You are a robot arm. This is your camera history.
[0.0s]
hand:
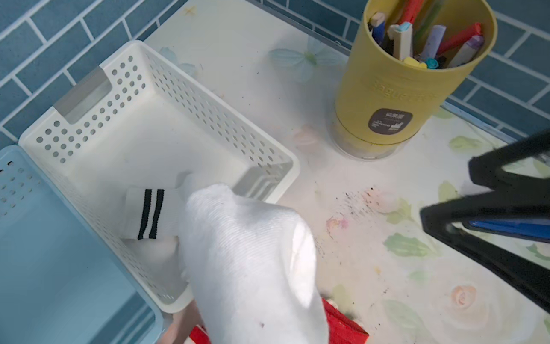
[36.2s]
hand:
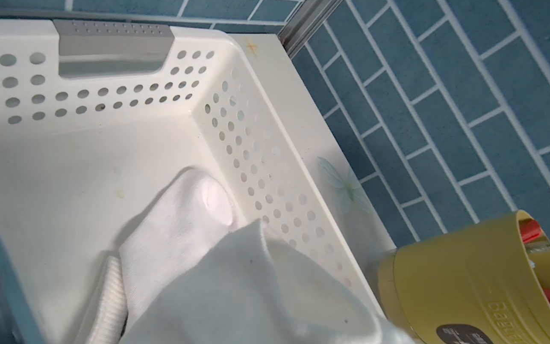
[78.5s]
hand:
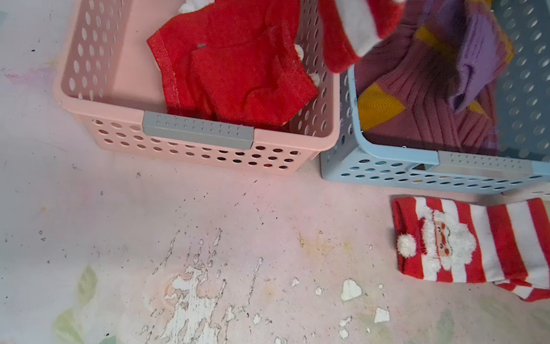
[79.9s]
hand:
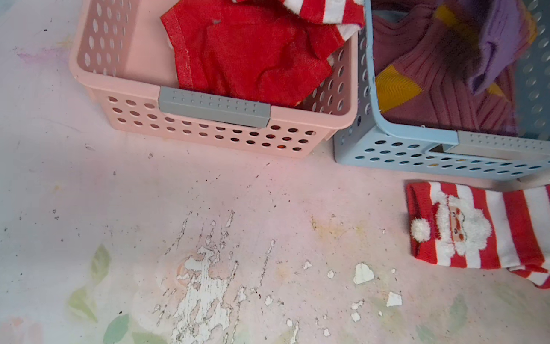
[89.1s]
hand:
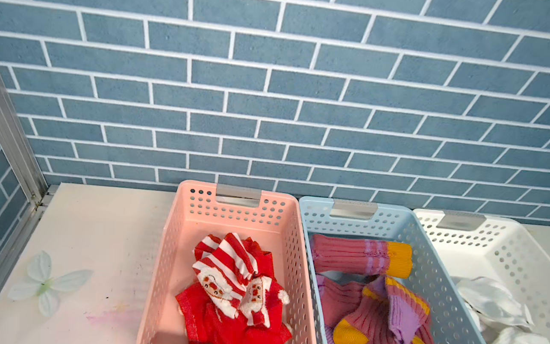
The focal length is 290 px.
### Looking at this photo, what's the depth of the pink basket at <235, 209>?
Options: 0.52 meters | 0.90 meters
0.52 meters

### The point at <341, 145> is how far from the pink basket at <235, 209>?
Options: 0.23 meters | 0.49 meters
0.23 meters

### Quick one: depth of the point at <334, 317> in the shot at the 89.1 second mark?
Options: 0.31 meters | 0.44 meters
0.44 meters

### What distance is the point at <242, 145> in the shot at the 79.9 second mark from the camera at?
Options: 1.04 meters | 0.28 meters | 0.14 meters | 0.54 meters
0.28 meters

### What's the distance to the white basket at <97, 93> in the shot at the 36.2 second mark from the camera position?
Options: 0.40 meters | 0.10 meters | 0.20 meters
0.20 meters

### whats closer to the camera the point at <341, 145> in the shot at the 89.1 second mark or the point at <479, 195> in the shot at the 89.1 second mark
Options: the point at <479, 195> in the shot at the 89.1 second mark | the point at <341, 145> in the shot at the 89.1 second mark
the point at <341, 145> in the shot at the 89.1 second mark

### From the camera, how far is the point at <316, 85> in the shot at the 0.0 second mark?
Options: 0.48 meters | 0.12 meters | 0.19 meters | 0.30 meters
0.48 meters

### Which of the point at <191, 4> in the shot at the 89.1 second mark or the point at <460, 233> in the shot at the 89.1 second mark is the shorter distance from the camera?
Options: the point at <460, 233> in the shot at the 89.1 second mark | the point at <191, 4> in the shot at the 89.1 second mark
the point at <191, 4> in the shot at the 89.1 second mark

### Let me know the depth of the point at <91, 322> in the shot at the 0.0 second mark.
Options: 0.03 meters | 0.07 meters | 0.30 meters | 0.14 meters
0.30 meters

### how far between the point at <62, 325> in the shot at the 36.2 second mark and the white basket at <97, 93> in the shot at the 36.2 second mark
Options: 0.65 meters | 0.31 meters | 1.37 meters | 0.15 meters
0.15 meters

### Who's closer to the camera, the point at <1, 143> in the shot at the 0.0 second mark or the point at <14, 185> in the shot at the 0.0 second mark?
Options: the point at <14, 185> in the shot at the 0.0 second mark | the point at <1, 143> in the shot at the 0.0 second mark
the point at <14, 185> in the shot at the 0.0 second mark

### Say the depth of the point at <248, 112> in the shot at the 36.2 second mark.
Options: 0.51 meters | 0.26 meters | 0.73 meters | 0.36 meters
0.26 meters

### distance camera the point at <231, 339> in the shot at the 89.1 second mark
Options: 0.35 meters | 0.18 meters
0.35 meters

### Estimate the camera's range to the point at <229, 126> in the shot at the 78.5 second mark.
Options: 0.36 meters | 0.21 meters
0.21 meters

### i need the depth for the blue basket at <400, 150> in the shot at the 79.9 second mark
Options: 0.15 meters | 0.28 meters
0.28 meters

